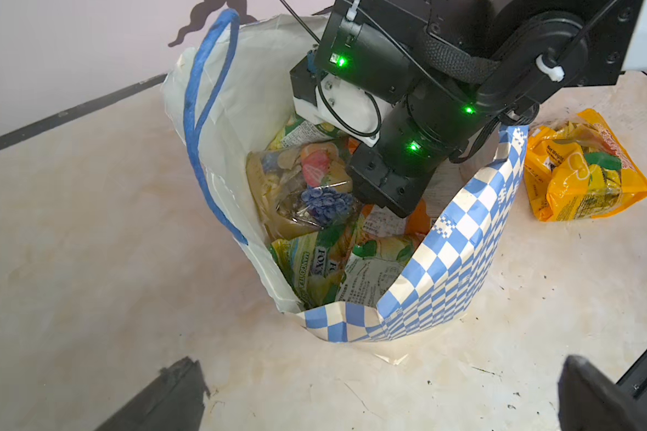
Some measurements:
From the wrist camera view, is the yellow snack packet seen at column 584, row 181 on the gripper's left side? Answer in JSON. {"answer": false}
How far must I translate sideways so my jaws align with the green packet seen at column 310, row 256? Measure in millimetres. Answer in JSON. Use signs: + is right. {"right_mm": -65}
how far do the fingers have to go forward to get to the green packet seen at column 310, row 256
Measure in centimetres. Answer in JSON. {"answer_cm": 23.4}
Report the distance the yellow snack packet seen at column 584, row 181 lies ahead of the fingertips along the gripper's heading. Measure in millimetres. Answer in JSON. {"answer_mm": 338}
